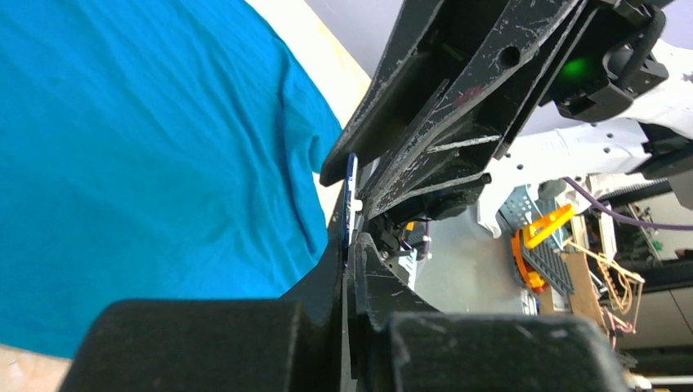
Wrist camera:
Which is closer to where the photo was taken from, the surface at (445, 184) or the surface at (80, 38)? The surface at (445, 184) is the nearer one.
Which is closer to where the photo was taken from, the surface at (574, 89) or the surface at (443, 45)? The surface at (443, 45) is the nearer one.
Which is closer to where the photo was taken from, the surface at (609, 282) or the surface at (572, 158)? The surface at (572, 158) is the nearer one.
